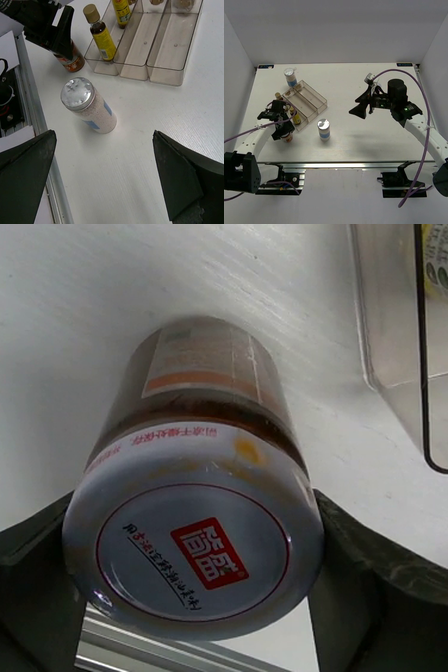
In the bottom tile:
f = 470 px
how far r the fingers from the squat brown jar located at 205,387
Use metres. 0.05 m
